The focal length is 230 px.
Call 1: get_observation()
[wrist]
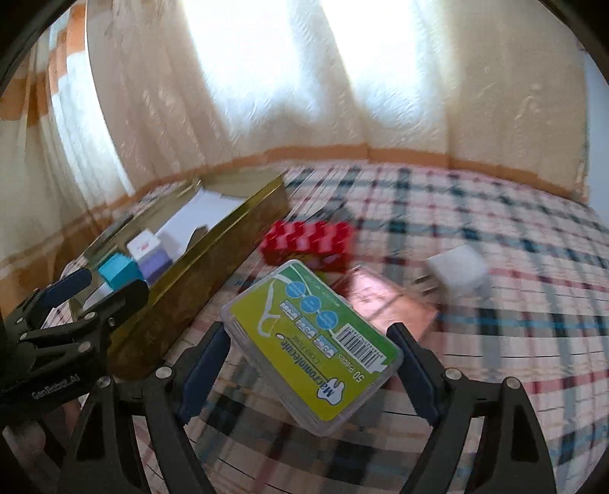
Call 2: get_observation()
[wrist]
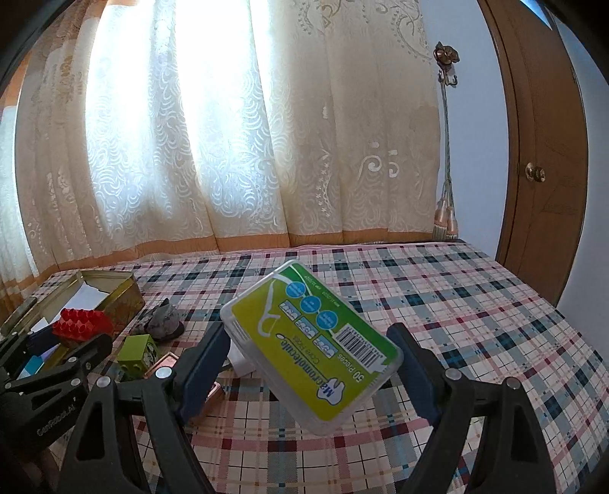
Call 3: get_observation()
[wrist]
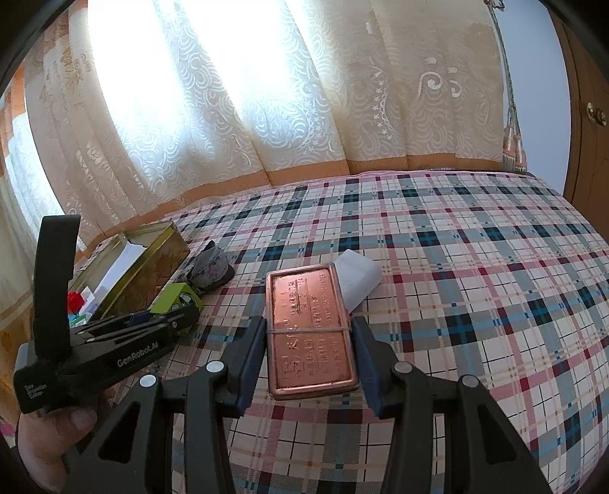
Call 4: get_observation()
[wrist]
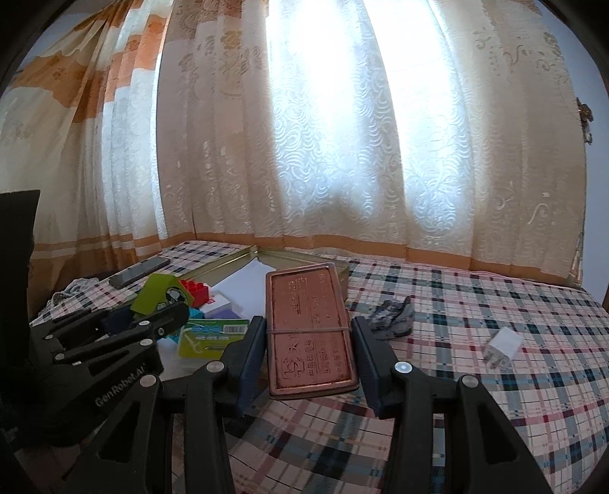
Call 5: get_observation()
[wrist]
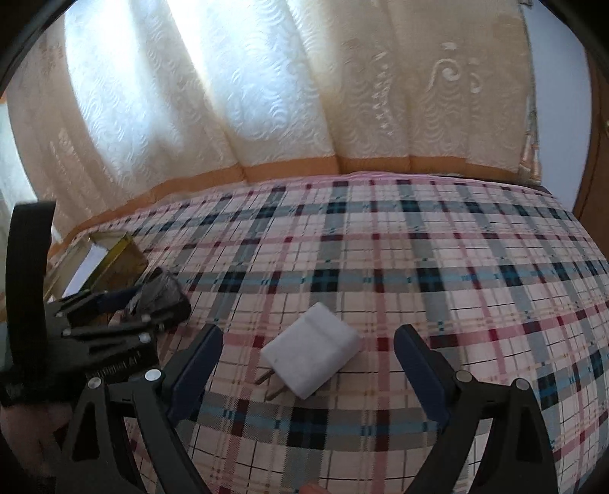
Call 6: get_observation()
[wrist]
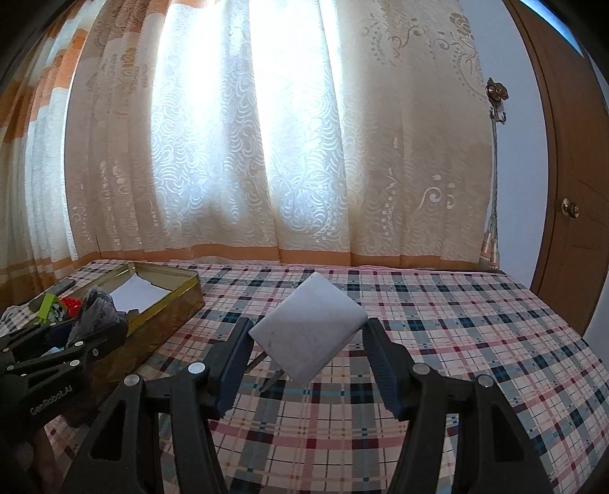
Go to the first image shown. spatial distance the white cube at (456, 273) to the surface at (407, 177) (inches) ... 9
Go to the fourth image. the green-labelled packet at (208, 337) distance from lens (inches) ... 8
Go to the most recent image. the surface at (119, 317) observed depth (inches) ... 5
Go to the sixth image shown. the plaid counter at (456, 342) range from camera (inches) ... 9
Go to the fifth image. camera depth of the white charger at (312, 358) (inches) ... 5
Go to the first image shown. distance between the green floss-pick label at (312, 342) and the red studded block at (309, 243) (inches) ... 3
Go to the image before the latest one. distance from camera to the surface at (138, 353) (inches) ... 4
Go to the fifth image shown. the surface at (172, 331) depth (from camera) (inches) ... 7
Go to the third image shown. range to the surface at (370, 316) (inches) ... 7
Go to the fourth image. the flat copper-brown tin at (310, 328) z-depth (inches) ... 4
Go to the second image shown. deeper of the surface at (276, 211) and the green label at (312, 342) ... surface at (276, 211)
